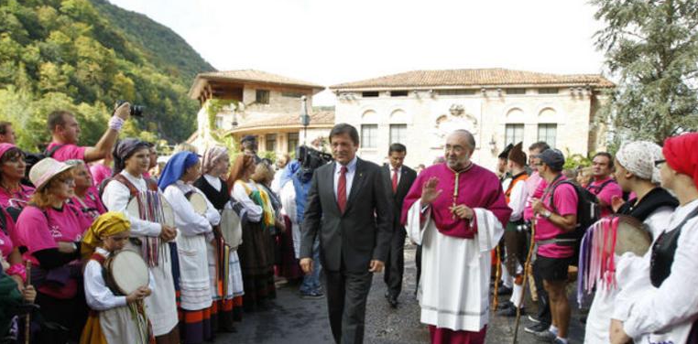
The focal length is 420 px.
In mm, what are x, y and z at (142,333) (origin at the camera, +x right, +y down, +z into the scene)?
(-1503, 1176, 3030)

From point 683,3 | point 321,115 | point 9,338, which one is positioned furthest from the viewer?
point 321,115

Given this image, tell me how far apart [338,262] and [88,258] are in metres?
1.91

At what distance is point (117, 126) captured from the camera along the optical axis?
3.76 meters

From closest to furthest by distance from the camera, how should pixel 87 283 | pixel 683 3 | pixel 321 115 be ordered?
1. pixel 87 283
2. pixel 683 3
3. pixel 321 115

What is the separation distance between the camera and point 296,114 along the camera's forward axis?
116 ft

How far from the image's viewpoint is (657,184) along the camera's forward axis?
2.56 m

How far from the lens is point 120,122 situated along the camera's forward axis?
383cm

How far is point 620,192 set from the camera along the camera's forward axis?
4.99m

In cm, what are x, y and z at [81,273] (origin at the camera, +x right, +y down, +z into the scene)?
(-188, 71, 291)

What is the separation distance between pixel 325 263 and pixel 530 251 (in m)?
2.24

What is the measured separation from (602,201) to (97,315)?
5.27 meters

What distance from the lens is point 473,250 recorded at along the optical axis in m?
3.68

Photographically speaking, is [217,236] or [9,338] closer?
[9,338]

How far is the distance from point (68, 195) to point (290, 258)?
4196mm

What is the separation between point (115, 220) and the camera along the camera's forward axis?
2952 mm

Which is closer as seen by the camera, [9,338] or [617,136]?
[9,338]

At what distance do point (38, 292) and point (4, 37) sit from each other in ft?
189

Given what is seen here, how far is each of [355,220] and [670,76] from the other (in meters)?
23.7

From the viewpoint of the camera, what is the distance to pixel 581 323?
5.04m

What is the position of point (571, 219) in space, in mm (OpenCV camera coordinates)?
(2158, 458, 4044)

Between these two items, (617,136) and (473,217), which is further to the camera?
(617,136)

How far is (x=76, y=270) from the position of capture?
290 cm
